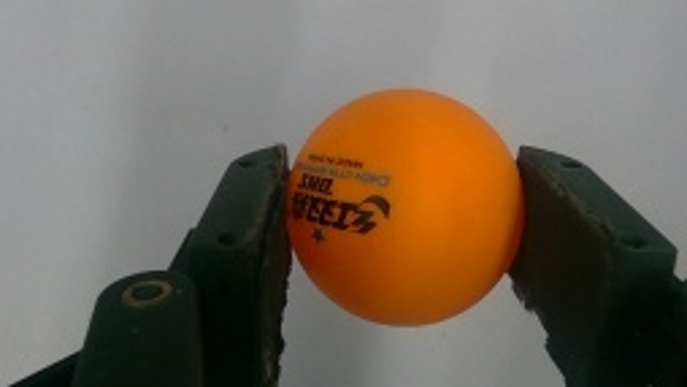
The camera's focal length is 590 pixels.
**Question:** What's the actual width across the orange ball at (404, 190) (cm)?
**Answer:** ~3.4 centimetres

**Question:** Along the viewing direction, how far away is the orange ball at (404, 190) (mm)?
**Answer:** ~75 millimetres

